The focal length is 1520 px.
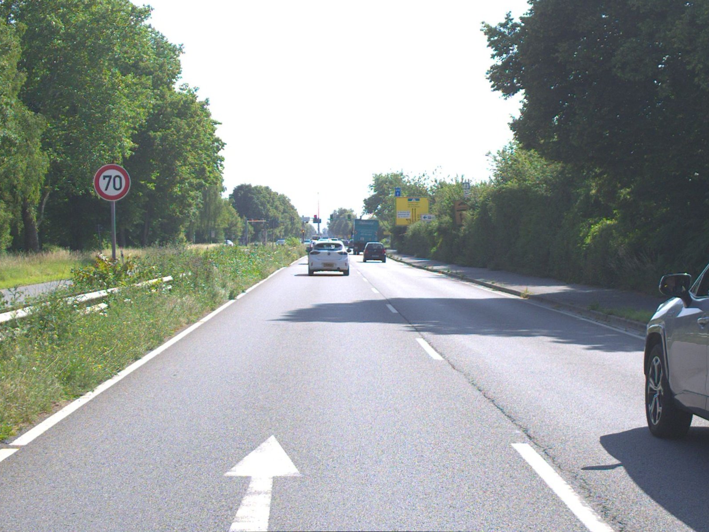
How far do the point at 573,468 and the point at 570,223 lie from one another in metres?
45.9

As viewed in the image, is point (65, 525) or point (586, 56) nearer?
point (65, 525)

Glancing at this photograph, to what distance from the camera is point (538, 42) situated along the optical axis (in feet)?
127

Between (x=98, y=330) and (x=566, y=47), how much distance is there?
24022mm

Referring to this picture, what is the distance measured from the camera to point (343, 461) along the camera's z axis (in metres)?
10.6

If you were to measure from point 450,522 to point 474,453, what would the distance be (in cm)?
277

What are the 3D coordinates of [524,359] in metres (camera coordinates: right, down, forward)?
(2.20, 1.20, 19.67)

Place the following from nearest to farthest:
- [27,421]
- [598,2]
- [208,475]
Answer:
1. [208,475]
2. [27,421]
3. [598,2]

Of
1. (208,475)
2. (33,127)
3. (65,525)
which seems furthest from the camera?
(33,127)

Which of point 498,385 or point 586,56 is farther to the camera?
point 586,56

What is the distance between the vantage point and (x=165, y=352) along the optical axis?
20475 mm

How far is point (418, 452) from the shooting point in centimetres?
1105

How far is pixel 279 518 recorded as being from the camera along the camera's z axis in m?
8.43

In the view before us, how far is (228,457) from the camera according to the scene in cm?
1076

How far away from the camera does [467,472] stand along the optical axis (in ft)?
33.1

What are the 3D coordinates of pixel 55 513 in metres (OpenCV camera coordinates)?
(-1.69, 1.39, 8.59)

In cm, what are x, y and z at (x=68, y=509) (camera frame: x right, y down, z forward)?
(-163, 138, 865)

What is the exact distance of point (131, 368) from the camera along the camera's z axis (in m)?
16.5

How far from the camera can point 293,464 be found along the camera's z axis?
1043 cm

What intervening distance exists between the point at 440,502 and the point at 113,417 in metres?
4.91

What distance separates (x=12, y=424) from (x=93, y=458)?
3.64ft

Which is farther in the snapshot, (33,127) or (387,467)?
(33,127)

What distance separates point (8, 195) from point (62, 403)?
58.4 m
